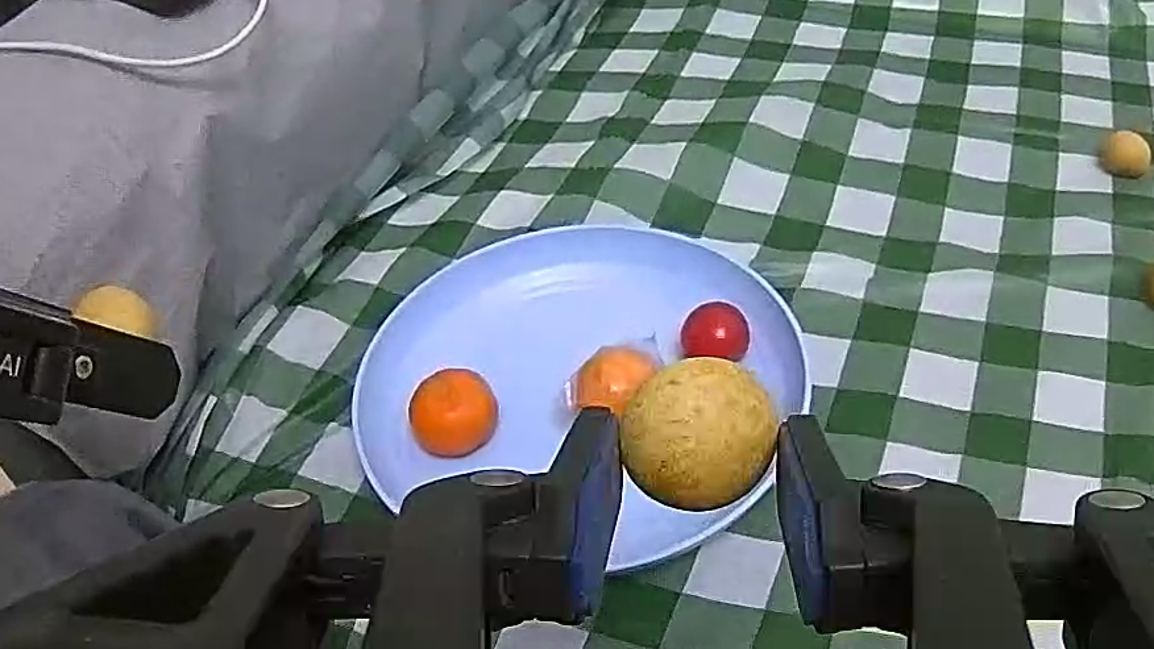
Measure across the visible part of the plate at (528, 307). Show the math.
Real size: about 19.7 cm
Edge pixels: (354, 397), (779, 295)
Size in the image = sqrt((779 - 354)^2 + (397 - 295)^2) = 437 px
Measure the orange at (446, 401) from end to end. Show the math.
Real size: about 3.7 cm
Edge pixels: (431, 374), (473, 450)
Size in the image = sqrt((473 - 431)^2 + (450 - 374)^2) = 87 px
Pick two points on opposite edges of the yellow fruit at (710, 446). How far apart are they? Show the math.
Real size: about 2.1 cm
Edge pixels: (646, 382), (750, 486)
Size in the image = sqrt((750 - 646)^2 + (486 - 382)^2) = 147 px
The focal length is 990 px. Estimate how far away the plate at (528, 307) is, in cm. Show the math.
Depth = focal length * real size / size in the image = 990 * 19.7 / 437 = 44.6 cm
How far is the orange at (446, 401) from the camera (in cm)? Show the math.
Depth = focal length * real size / size in the image = 990 * 3.7 / 87 = 42.1 cm
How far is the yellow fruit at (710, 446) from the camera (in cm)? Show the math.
Depth = focal length * real size / size in the image = 990 * 2.1 / 147 = 14.1 cm
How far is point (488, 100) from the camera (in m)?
0.605
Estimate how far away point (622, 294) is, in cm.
47.7
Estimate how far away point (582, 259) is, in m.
0.488
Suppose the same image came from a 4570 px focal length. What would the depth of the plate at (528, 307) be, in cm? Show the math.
Depth = focal length * real size / size in the image = 4570 * 19.7 / 437 = 206.0 cm
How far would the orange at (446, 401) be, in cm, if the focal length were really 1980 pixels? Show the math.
Depth = focal length * real size / size in the image = 1980 * 3.7 / 87 = 84.2 cm
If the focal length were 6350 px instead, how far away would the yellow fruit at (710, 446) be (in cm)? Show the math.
Depth = focal length * real size / size in the image = 6350 * 2.1 / 147 = 90.7 cm
